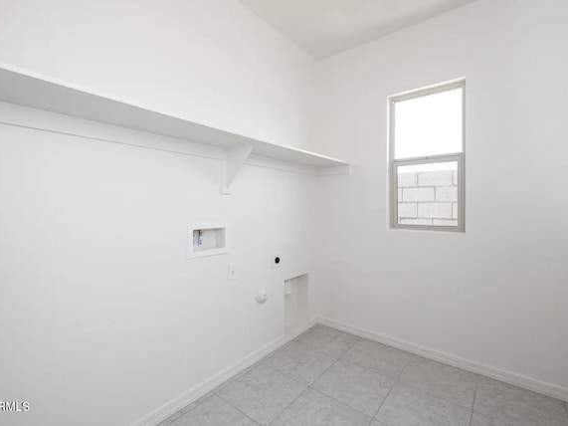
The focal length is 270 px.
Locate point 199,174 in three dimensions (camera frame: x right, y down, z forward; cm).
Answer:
(-62, -28, 193)

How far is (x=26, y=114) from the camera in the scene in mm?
1191

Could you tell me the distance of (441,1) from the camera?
229 cm

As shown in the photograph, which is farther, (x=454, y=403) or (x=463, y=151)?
(x=463, y=151)

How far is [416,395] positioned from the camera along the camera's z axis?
1.99 metres

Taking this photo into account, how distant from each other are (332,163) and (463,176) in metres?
1.17

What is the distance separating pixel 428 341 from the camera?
8.28ft

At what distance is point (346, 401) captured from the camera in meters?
1.91

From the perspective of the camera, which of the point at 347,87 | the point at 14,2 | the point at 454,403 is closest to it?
the point at 14,2

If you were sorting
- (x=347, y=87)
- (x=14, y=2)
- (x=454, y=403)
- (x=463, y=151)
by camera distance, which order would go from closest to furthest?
(x=14, y=2)
(x=454, y=403)
(x=463, y=151)
(x=347, y=87)

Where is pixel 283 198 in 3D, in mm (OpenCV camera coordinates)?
(-17, -145, 2708)

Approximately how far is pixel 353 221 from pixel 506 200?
127 cm

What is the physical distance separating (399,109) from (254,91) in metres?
1.50

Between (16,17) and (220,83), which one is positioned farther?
(220,83)

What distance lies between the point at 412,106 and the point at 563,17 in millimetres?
1075

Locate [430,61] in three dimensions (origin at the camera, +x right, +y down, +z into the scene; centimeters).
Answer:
(133, -139, 250)

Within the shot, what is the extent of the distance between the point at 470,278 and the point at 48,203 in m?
2.99

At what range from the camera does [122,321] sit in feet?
5.02

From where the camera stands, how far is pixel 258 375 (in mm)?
2165

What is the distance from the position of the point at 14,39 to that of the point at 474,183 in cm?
309

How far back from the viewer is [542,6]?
205 centimetres

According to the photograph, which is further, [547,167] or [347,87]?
[347,87]

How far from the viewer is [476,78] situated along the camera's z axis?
90.0 inches
